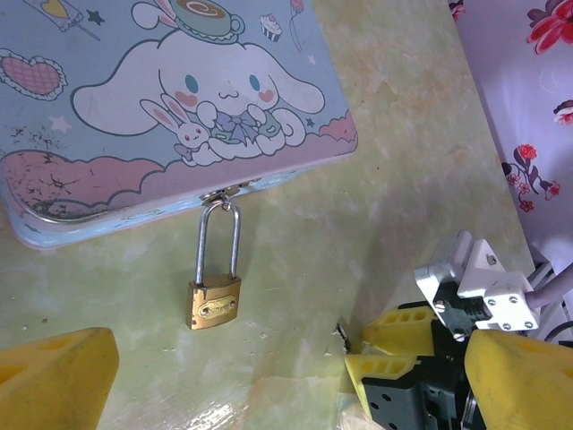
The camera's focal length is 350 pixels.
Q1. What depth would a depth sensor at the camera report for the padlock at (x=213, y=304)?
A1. approx. 19.3 centimeters

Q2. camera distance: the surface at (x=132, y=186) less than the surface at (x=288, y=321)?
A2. yes

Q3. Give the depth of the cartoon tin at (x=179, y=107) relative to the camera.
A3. approx. 14.3 centimeters

